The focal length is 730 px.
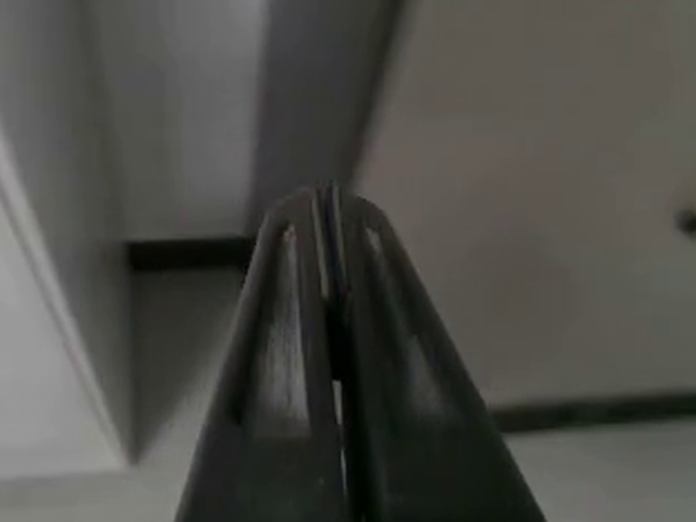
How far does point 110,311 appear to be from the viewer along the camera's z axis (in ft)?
2.702

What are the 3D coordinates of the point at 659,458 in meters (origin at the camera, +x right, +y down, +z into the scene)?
(0.460, 0.294, 1.148)

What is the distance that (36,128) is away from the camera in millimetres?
485

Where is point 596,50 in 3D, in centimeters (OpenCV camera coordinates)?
(14.6, -12.6, 45.0)

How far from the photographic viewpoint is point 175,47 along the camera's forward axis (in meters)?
0.767

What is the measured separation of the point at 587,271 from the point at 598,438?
49.3 cm

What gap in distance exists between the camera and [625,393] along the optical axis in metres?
1.170

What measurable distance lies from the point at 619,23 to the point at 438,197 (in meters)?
0.178

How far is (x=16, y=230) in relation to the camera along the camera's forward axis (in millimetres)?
470

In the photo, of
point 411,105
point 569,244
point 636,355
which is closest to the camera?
point 411,105

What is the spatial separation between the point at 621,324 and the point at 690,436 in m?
0.390

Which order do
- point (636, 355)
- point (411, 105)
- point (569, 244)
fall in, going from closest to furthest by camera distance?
point (411, 105)
point (569, 244)
point (636, 355)

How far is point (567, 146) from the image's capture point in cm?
54.0

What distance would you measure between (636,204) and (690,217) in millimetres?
76

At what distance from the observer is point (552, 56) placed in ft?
1.468

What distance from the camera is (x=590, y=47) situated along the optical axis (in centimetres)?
44.7

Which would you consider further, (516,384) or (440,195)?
(516,384)

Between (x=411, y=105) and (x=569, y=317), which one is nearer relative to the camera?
(x=411, y=105)

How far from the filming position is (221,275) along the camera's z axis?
1.126 m

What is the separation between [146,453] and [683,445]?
2.631 ft

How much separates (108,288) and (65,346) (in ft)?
0.594

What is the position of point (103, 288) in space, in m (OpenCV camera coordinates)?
(-0.271, 0.031, 0.790)
